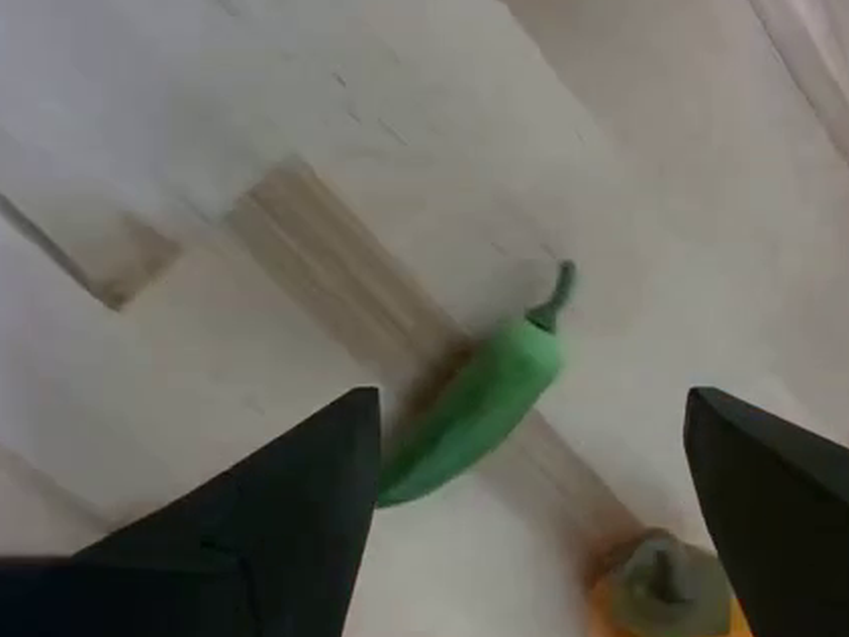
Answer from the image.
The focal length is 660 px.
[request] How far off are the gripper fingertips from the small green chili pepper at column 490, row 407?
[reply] Roughly 1.6 cm.
